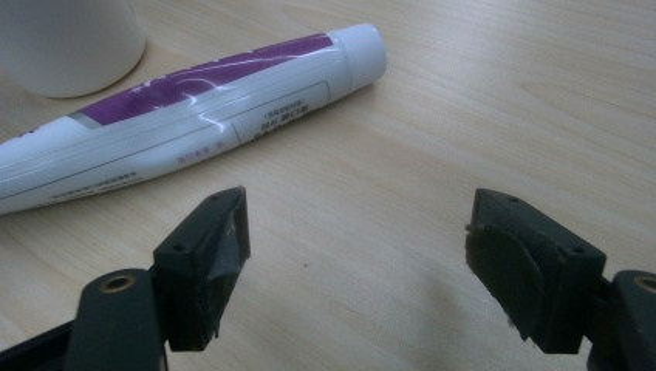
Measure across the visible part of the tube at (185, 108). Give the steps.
Real size ≈ 3.7 cm
Edges: (173, 73), (202, 159)
Size in pixels = √((202 - 173)² + (159 - 73)²) = 91 px
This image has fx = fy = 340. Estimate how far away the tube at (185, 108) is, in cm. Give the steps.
Depth = focal length · real size / size in pixels = 340 · 3.7 / 91 = 13.8 cm
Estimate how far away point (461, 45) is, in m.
0.187
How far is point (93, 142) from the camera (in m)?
0.124
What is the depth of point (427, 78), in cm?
17.5
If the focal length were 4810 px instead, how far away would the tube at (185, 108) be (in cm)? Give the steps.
Depth = focal length · real size / size in pixels = 4810 · 3.7 / 91 = 195.6 cm
